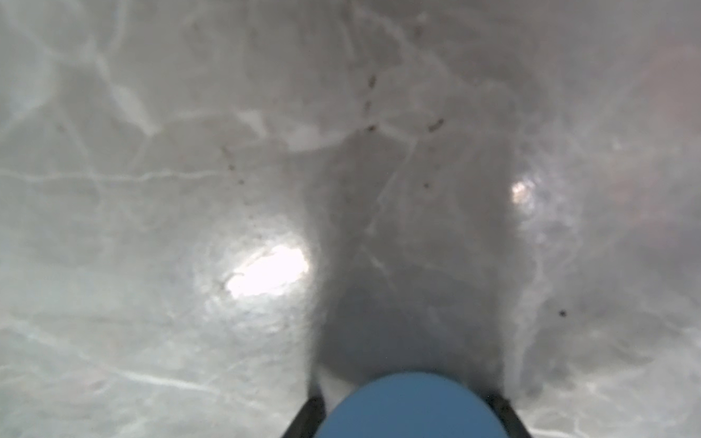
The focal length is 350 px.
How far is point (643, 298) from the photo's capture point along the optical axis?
0.074 metres

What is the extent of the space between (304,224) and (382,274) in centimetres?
2.0

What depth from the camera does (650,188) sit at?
61 mm

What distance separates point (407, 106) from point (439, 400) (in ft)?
0.185

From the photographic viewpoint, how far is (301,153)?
0.066 meters

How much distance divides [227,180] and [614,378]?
0.106 m

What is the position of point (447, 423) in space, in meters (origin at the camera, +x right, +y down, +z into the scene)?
(0.020, 0.038, 0.069)

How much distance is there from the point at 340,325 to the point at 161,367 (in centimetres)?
4.9

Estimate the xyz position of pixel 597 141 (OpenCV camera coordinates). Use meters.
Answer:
(0.044, -0.013, 0.058)

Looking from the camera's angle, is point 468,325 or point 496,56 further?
point 468,325

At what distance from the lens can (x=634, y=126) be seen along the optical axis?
56 millimetres

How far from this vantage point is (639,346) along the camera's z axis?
0.265ft

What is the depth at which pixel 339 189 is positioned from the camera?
0.069m

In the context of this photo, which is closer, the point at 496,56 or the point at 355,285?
the point at 496,56

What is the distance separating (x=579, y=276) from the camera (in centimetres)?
7.3

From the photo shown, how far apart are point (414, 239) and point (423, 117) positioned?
0.078ft

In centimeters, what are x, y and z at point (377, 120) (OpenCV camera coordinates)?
(0.5, -1.6, 6.1)

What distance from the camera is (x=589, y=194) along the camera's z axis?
6.3 centimetres

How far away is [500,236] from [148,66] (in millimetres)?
69

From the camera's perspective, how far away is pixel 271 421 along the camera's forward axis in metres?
0.107

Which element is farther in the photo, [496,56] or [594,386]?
[594,386]
